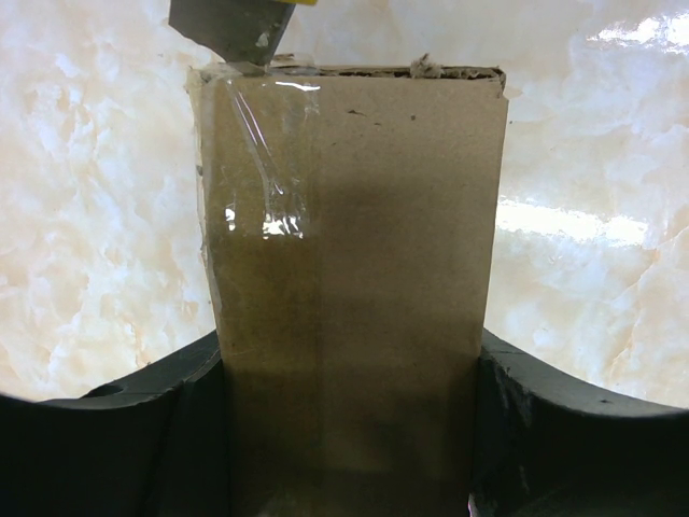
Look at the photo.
**How far away from the viewer does the cardboard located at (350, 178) sit?**
Approx. 8.3 cm

